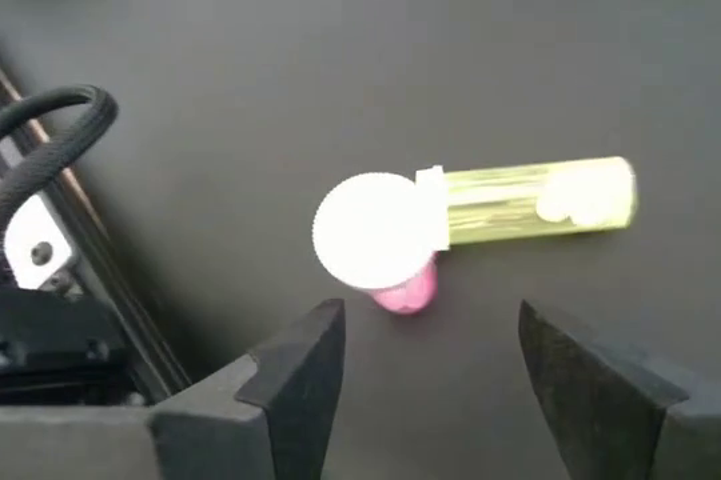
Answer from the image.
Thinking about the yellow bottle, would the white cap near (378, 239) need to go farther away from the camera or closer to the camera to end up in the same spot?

farther

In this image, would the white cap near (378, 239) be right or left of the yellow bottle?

left

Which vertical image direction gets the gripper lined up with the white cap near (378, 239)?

up

